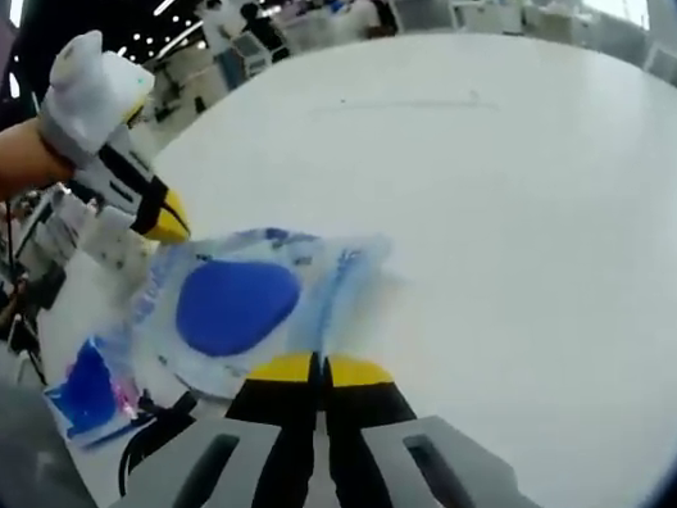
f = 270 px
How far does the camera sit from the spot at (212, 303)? about 6.9 inches
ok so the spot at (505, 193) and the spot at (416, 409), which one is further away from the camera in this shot the spot at (505, 193)
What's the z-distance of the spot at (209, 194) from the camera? about 12.1 inches
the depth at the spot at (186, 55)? about 128.3 inches
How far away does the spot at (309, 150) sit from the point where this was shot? about 11.7 inches
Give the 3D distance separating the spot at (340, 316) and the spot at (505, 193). about 6.0 inches
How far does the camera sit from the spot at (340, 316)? about 5.9 inches
